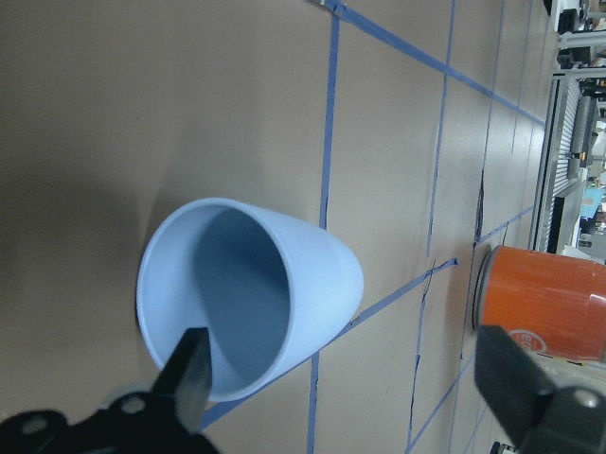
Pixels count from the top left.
I want to know how far the spot at pixel (390, 301) is from the camera. 44.6 centimetres
I need to know which of the spot at pixel (551, 392) and the spot at pixel (30, 147) is farther from the camera. the spot at pixel (30, 147)
How distant is the spot at pixel (551, 392) from the spot at pixel (30, 147)? 17.5 centimetres
Need to know how much deeper the spot at pixel (256, 182) is than the spot at pixel (209, 385). 10.9 centimetres
